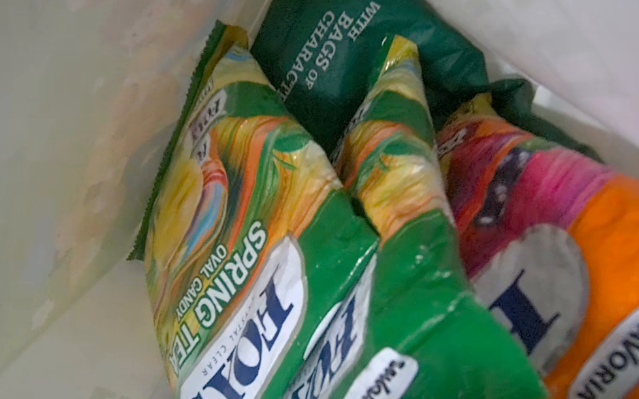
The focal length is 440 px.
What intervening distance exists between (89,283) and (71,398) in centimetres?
5.8

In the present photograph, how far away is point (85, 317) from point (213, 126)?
112 millimetres

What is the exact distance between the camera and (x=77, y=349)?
7.91 inches

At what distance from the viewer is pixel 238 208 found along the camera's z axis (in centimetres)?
16.5

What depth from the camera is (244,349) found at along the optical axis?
14.3 cm

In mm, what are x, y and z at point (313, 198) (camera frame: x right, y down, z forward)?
(-2, 1, 137)

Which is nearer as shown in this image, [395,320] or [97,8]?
[395,320]

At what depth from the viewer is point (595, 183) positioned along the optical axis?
100 millimetres

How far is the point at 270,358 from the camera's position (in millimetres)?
132

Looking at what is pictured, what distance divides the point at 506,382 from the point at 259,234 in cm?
9.4

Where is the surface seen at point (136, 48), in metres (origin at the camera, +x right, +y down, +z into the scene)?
(-0.059, -0.044, 0.156)

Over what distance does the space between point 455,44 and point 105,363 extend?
20.3 cm

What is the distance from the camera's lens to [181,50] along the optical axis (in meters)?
0.184

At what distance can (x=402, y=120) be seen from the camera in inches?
5.60

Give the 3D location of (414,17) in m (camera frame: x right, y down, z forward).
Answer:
(0.040, -0.069, 0.191)

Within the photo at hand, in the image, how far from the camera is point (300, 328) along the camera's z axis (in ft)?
0.406

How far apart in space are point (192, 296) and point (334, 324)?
0.076 metres

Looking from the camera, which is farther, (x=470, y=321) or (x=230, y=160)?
(x=230, y=160)

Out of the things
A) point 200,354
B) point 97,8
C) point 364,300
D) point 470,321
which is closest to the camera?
point 470,321

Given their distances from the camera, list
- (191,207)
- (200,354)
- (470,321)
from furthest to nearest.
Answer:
(191,207) > (200,354) > (470,321)

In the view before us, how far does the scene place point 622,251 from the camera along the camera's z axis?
8.7 centimetres

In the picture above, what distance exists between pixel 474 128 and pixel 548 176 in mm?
47
